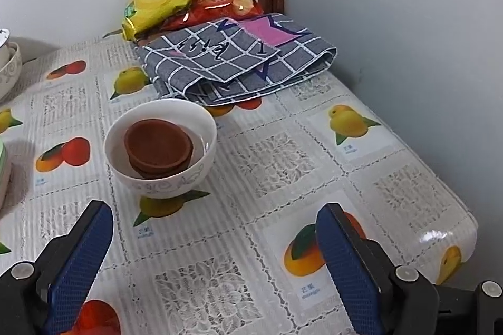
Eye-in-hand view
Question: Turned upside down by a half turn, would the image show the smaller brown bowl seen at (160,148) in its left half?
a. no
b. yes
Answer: a. no

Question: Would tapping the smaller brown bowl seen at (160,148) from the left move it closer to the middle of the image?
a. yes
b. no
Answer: a. yes

